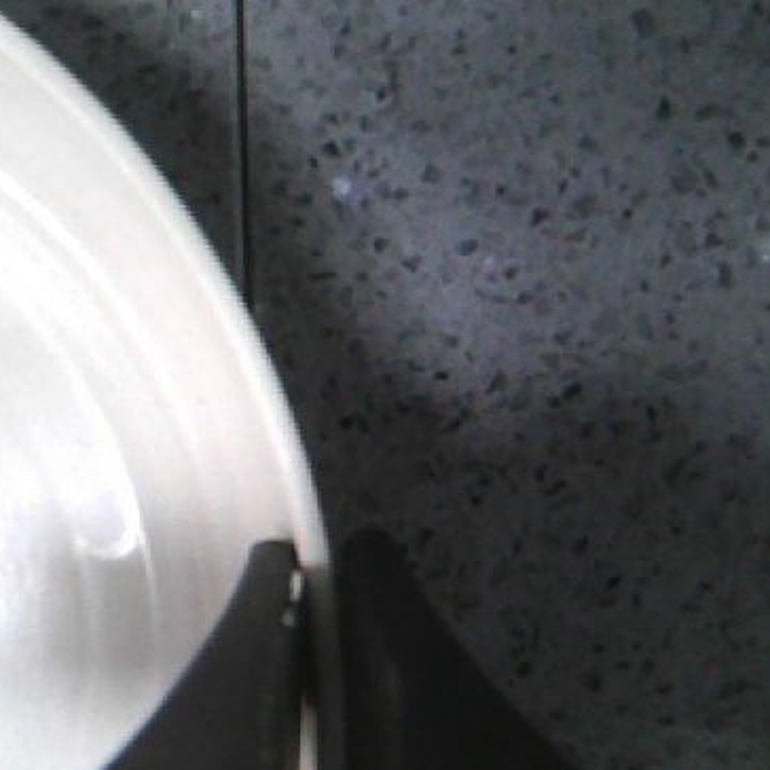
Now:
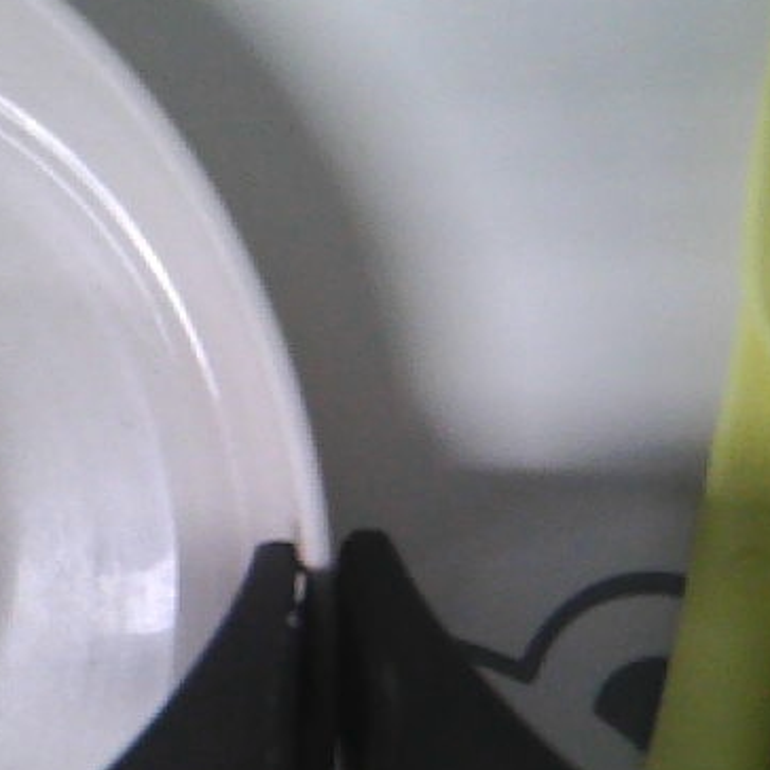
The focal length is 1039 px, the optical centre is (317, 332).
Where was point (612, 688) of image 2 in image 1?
out of view
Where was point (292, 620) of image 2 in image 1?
on the gripper
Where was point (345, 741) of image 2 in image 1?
on the gripper
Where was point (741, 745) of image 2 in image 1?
out of view
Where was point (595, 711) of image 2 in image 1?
out of view
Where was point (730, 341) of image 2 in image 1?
out of view
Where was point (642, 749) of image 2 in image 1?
out of view
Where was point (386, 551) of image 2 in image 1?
on the gripper
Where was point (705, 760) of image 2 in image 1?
out of view
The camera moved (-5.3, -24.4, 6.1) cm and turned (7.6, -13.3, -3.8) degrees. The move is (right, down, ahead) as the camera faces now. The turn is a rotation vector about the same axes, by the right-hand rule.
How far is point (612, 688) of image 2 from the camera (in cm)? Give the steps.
In image 1: out of view, so can't triangulate
Depth ≈ 12.6 cm
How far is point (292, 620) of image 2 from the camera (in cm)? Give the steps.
In image 1: it moves with the camera, so can't triangulate
Depth ≈ 9.3 cm
